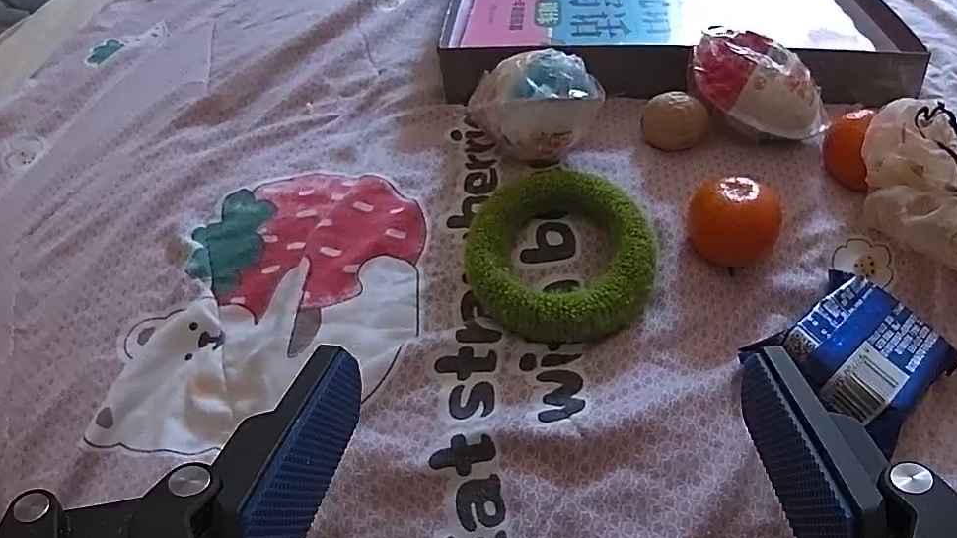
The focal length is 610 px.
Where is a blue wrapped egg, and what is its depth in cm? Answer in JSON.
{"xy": [534, 100], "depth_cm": 25.5}
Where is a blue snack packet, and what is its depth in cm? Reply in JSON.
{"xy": [862, 356], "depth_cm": 18.6}
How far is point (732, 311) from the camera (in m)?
0.232
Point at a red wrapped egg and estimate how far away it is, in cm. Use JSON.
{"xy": [753, 87], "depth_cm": 27.7}
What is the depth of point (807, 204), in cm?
26.7
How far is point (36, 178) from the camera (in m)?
0.280
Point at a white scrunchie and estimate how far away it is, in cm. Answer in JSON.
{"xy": [945, 189], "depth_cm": 21.5}
